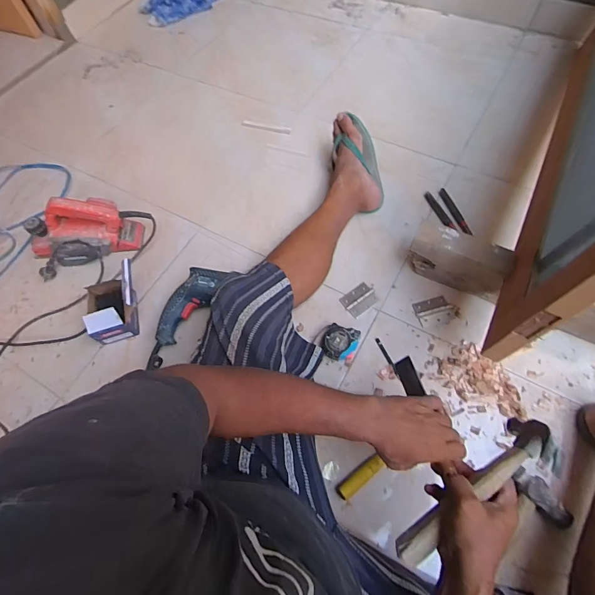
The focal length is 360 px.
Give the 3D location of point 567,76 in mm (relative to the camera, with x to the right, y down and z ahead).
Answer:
(832, -680, 1109)

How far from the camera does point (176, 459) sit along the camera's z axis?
10.86 inches

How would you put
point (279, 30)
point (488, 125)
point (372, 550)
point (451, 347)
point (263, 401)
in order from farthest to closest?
point (279, 30) > point (488, 125) > point (451, 347) > point (372, 550) > point (263, 401)

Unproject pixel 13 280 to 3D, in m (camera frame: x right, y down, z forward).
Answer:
(-0.707, -0.041, 0.896)

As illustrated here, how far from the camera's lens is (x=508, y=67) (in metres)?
1.16

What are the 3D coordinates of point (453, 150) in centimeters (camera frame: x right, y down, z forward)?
(43.8, -41.4, 101.1)

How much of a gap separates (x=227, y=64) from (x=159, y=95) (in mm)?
252

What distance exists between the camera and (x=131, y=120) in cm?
114.8

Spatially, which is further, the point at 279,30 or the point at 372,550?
the point at 279,30

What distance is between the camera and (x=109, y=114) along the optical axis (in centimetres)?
116.6

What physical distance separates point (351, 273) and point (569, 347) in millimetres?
472

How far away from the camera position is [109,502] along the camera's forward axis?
0.638ft

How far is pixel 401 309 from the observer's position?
802 millimetres

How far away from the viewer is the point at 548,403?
699mm

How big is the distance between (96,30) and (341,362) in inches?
62.56

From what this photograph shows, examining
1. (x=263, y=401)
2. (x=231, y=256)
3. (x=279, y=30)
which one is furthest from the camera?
(x=279, y=30)

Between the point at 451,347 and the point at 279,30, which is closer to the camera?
the point at 451,347

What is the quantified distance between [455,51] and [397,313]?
39.75 inches

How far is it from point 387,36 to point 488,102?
0.45m

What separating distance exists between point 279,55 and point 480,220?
88.5cm

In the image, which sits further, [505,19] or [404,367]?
[505,19]

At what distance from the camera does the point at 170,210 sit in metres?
0.94

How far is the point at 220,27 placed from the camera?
1351 mm
